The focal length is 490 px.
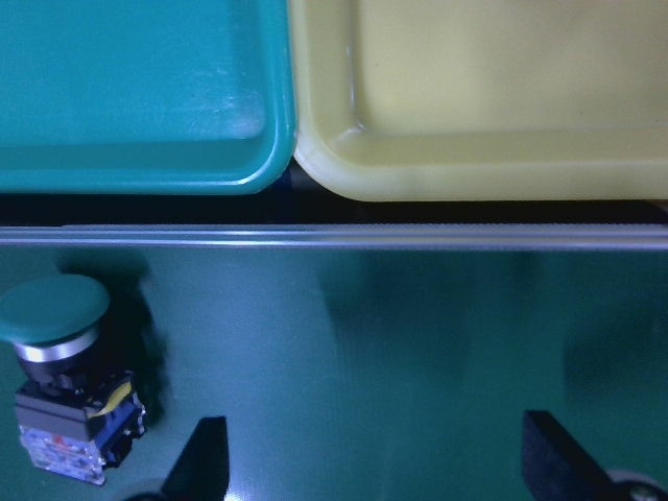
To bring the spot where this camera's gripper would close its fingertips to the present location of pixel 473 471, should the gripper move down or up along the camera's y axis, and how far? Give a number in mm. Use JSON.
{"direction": "down", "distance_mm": 23}

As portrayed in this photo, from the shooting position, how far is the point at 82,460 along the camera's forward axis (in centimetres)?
18.0

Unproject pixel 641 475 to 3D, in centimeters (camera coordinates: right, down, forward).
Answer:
(10.2, 7.5, 16.1)

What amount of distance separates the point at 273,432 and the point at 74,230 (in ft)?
0.389

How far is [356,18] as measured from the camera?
0.200m

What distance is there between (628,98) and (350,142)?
109 millimetres

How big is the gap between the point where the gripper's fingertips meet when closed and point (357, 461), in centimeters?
3.7

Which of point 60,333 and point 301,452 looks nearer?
point 60,333

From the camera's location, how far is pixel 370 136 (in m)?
0.208

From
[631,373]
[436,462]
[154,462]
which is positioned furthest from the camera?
[154,462]

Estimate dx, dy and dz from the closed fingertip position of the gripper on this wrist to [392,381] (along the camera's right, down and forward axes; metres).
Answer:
(0.008, -0.011, 0.013)

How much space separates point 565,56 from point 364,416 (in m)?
0.158

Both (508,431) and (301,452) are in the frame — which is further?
(301,452)

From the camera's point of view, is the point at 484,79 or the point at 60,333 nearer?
the point at 60,333

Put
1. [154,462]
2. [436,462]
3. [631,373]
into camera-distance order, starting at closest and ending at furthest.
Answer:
[631,373] → [436,462] → [154,462]

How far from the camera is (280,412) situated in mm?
189

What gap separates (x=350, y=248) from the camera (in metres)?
0.162

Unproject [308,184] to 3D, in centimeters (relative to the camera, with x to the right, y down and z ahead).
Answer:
(-1.3, -3.0, 22.3)

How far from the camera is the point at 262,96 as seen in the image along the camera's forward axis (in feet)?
0.705

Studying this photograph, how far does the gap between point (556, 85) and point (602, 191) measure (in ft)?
0.159

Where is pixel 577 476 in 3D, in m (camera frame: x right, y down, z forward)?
(0.055, 0.052, 0.111)

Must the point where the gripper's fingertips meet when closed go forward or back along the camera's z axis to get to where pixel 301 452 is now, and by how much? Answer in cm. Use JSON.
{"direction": "forward", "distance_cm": 3.3}

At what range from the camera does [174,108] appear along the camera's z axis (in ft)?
0.745

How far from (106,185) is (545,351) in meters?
0.192

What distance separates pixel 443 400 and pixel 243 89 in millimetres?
154

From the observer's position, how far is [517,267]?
15.1cm

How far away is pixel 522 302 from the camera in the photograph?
15.4cm
